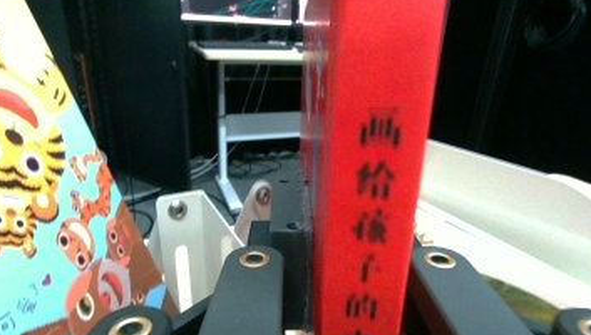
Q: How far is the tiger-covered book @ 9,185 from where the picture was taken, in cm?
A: 10.1 cm from the camera.
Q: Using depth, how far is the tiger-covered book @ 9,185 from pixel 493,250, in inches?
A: ~8.6 in
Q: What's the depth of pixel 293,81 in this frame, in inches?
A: That's 86.9 in.
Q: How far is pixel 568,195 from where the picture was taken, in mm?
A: Close to 185 mm.
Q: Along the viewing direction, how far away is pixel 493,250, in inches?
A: It's 7.9 in away.
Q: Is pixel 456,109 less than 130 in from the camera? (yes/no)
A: Yes.
